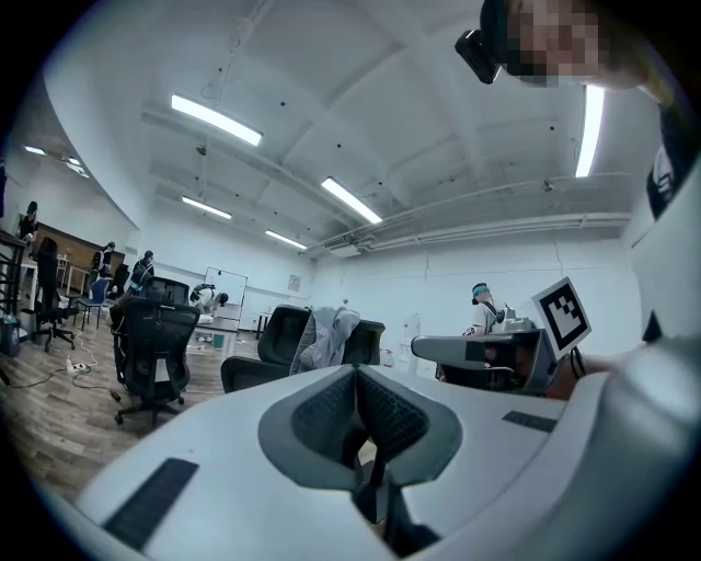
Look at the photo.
<question>Locate a chair and estimate the distance from the camera (meters). If it isn't there, say N/A.</question>
<answer>(275, 341), 0.39 m</answer>
<question>Point to any garment. If it isn't there, say N/A.</question>
<answer>(325, 334)</answer>
<question>Find the distance between pixel (238, 232) and the camera.</question>
<answer>~4.32 m</answer>
